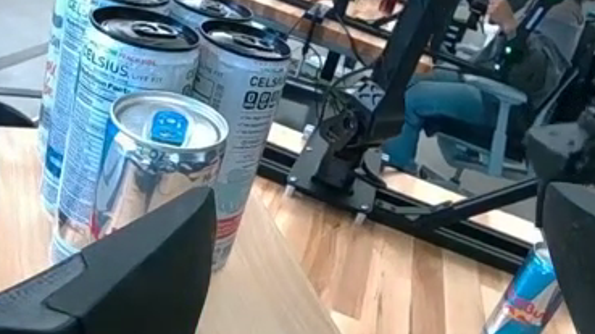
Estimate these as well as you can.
Prompt: What lateral offset separates the tall silver can at (168, 131) from the gripper's fingertips?
Response: left 83 mm

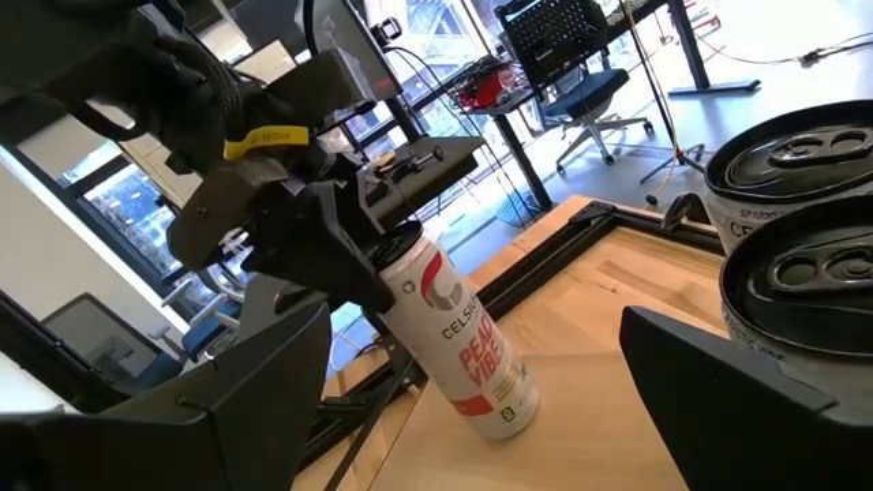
Prompt: What lateral offset separates the black-topped can at (795, 162) from the gripper's fingertips?
Response: right 99 mm

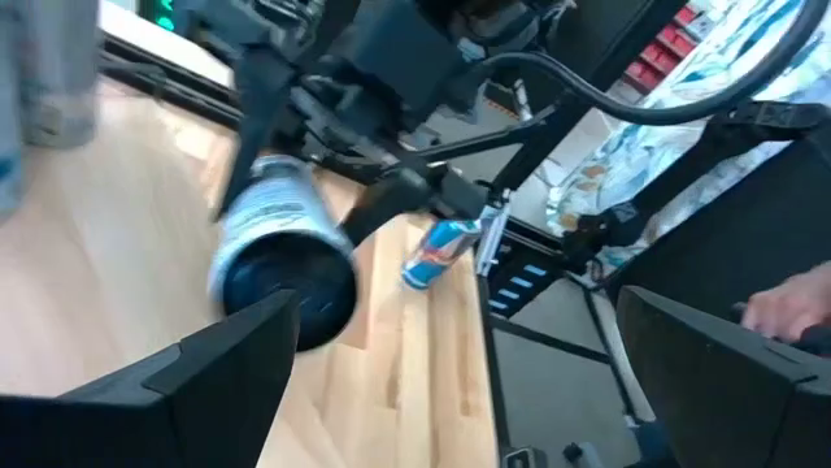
Prompt: What lateral offset separates the tall can at (59, 39) from the gripper's fingertips?
Response: left 231 mm

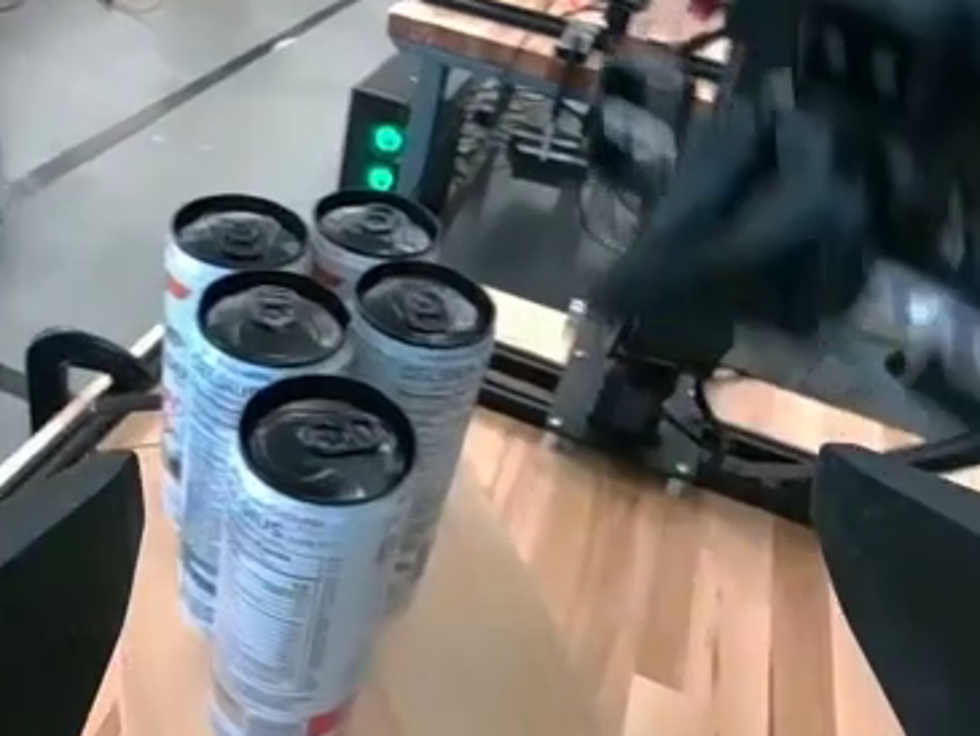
Prompt: What lateral offset separates the silver-topped can at (374, 226) from the gripper's fingertips?
Response: left 19 mm

